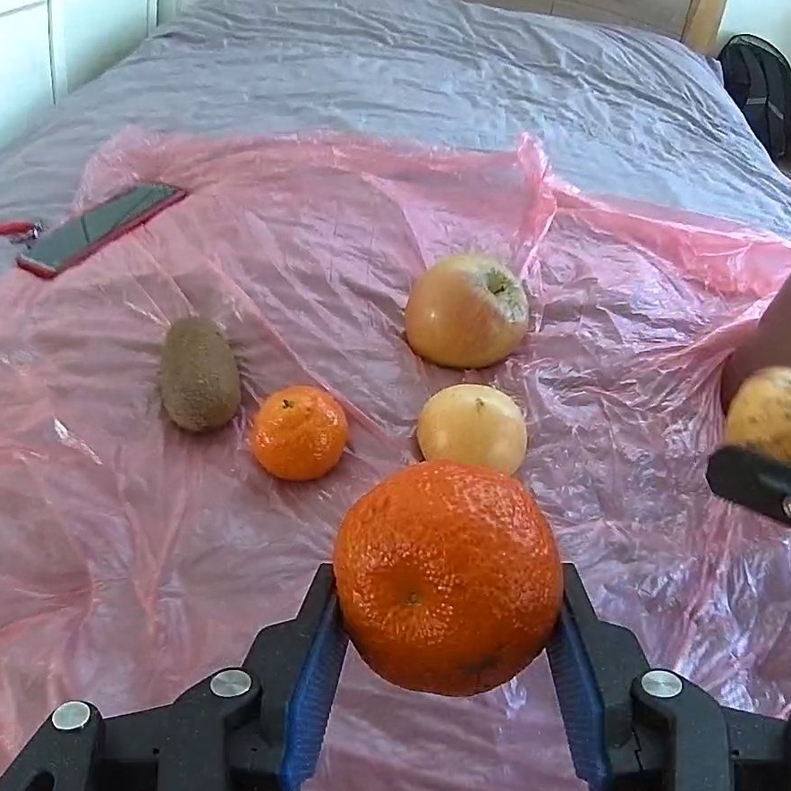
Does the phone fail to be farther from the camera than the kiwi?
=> No.
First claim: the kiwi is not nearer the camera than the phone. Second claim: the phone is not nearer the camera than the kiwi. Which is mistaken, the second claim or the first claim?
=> The first claim.
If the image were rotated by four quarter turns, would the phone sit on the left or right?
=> Left.
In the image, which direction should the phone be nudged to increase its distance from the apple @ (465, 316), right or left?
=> Left.
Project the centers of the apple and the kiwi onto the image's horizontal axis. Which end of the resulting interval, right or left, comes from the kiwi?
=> Left.
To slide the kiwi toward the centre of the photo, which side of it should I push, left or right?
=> Left.
